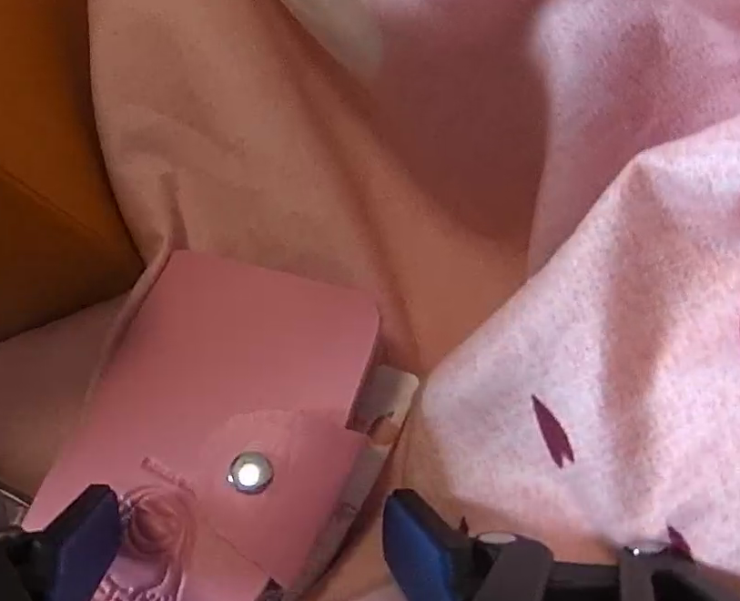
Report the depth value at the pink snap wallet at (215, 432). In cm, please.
16 cm

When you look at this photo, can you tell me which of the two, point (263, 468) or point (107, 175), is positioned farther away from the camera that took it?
Point (107, 175)

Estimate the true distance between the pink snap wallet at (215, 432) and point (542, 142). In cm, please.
10 cm

